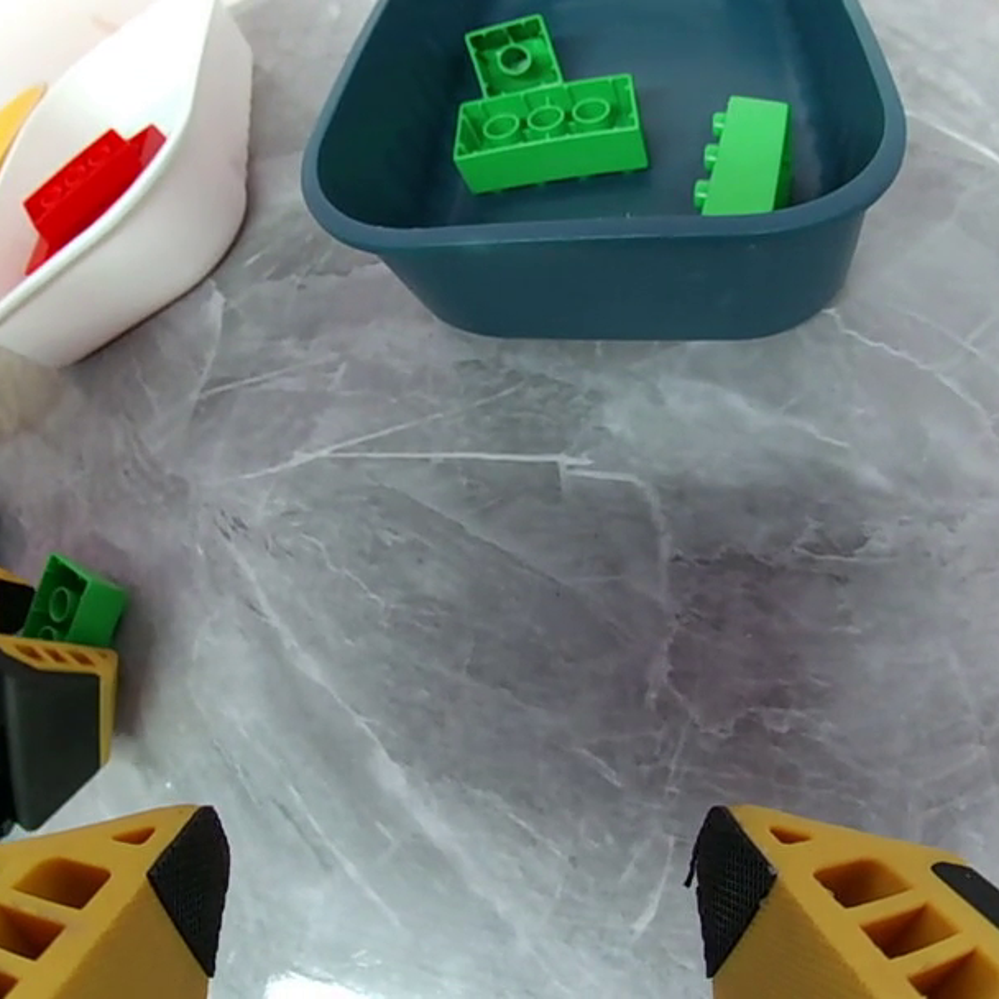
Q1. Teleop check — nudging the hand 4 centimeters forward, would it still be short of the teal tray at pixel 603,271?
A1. yep

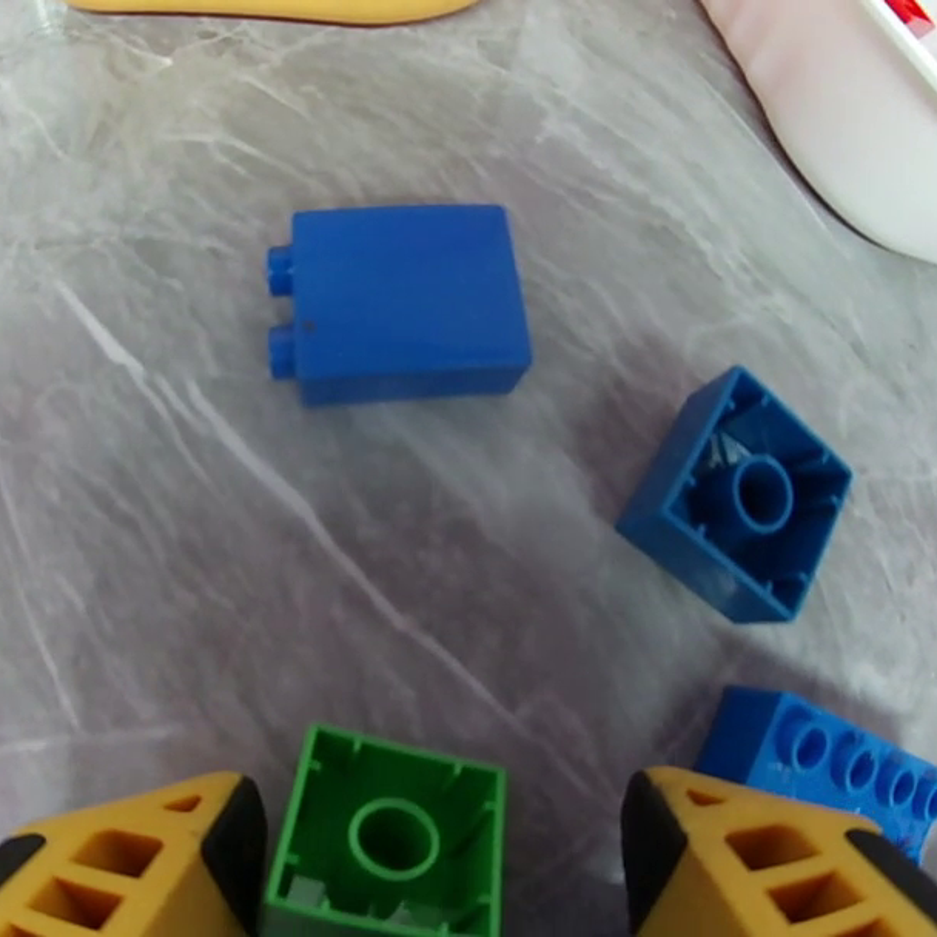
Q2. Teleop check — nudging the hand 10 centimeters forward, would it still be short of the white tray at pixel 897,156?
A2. nope

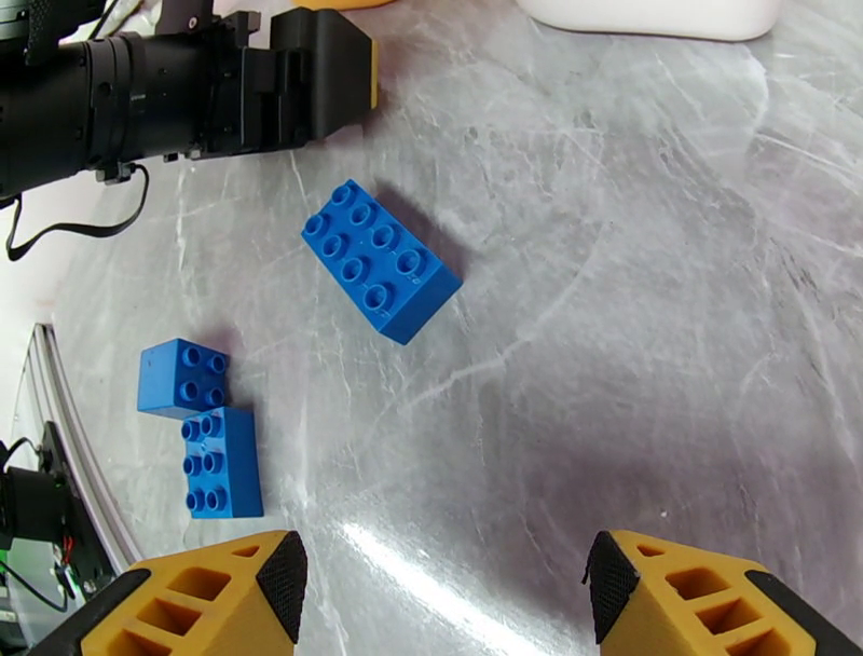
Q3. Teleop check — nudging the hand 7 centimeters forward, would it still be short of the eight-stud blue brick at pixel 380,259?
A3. yep

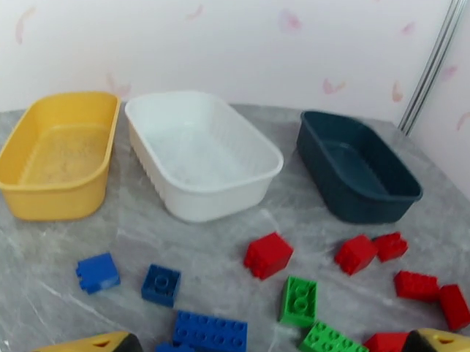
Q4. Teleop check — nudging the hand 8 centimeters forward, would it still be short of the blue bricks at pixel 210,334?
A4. yep

